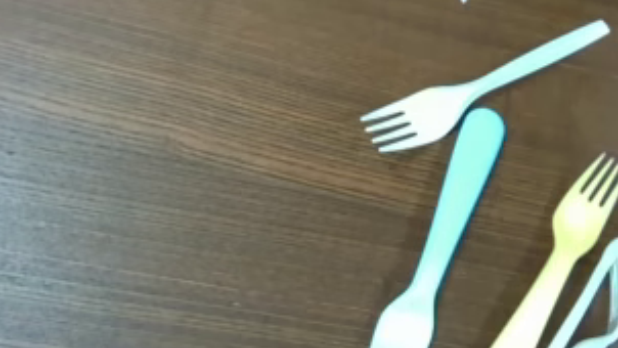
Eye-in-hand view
### What is the distance between the camera and the point at (115, 134) (centimetres)? Roughly is fine. Number only.
32

### i need the depth for the point at (543, 97)
(in centimetres) Roughly is fine. Number only.
35

### depth from camera for the point at (398, 127)
(in centimetres) Roughly is fine. Number only.
33

### I want to know how far the point at (541, 21) is from the camera. (in centimetres) Roughly is fine. Number only.
36

### Checking: how far is the point at (234, 242) from my camera right now (centimetres)? Roughly is fine. Number only.
31

### Tell me the distance from the viewpoint to the point at (574, 191). (in centimetres) Roughly is fine. Number only.
33

